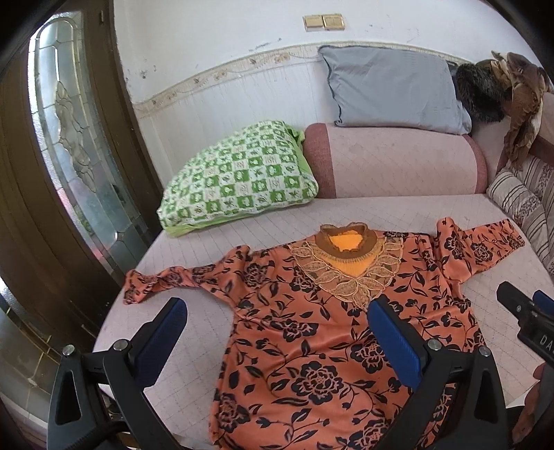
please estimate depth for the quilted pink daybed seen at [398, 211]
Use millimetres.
About 569 millimetres.
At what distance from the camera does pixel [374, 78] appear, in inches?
About 22.7 inches.
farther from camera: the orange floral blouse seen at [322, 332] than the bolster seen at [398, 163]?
No
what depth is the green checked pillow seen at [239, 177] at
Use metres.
It's 0.605 metres away.
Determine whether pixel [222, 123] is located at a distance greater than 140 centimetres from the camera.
No
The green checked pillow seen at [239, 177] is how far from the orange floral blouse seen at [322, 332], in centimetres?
Roughly 48.1 centimetres.
